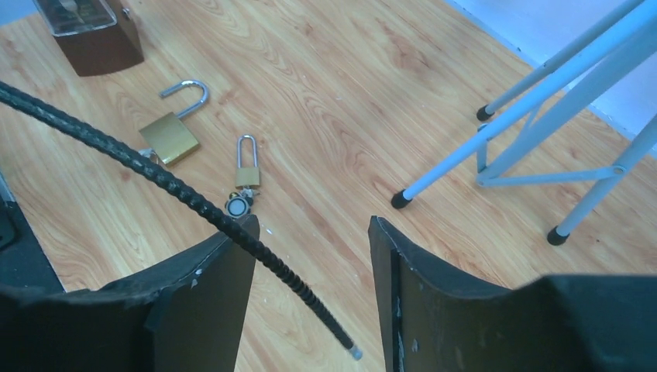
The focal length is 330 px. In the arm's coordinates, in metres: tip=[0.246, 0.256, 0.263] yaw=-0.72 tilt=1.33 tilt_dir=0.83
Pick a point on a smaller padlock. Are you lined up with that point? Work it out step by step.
Smaller padlock: at (247, 174)
Where the gripper would land, going straight down: (304, 296)
Gap right in the image ≈ -0.076 m
Gap up in the image ≈ 0.143 m
Image right, in the arm's axes = (cos(yaw), sin(yaw)) = (cos(-0.72), sin(-0.72)) = (0.752, -0.659)
Image up, in the arm's axes = (-sin(yaw), cos(yaw)) = (0.659, 0.752)
Move = gap right × image right + gap up × image up = -0.076 × (0.752, -0.659) + 0.143 × (0.659, 0.752) = (0.037, 0.158) m
Goal = tip + move = (0.246, 0.256) + (0.037, 0.158) = (0.283, 0.414) m
Distance to move = √(0.037² + 0.158²) = 0.162 m
Lined up (within 0.02 m)? 0.162 ≥ 0.02, so no
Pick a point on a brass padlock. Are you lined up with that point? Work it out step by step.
Brass padlock: at (172, 141)
Where the gripper would land, going straight down: (304, 296)
Gap right in the image ≈ -0.175 m
Gap up in the image ≈ 0.184 m
Image right, in the arm's axes = (cos(yaw), sin(yaw)) = (cos(-0.72), sin(-0.72)) = (0.752, -0.659)
Image up, in the arm's axes = (-sin(yaw), cos(yaw)) = (0.659, 0.752)
Move = gap right × image right + gap up × image up = -0.175 × (0.752, -0.659) + 0.184 × (0.659, 0.752) = (-0.010, 0.254) m
Goal = tip + move = (0.246, 0.256) + (-0.010, 0.254) = (0.236, 0.510) m
Distance to move = √((-0.010)² + 0.254²) = 0.254 m
Lined up (within 0.02 m)? 0.254 ≥ 0.02, so no
